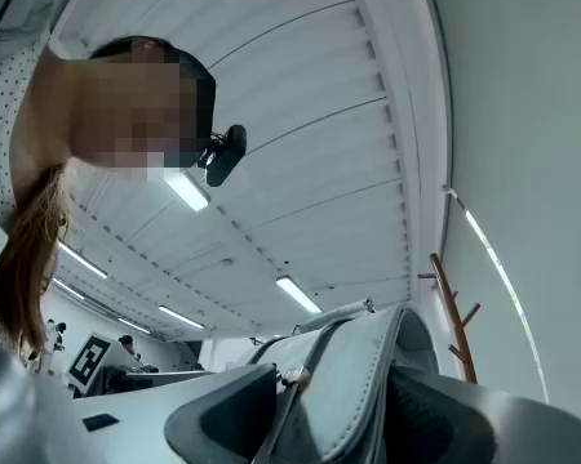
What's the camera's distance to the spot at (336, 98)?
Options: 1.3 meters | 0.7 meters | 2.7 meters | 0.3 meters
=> 1.3 meters
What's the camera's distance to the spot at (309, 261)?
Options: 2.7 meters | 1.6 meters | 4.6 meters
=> 2.7 meters
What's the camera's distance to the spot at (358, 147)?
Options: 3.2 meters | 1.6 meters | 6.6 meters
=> 1.6 meters
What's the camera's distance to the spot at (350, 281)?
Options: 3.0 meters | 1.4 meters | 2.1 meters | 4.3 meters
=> 3.0 meters
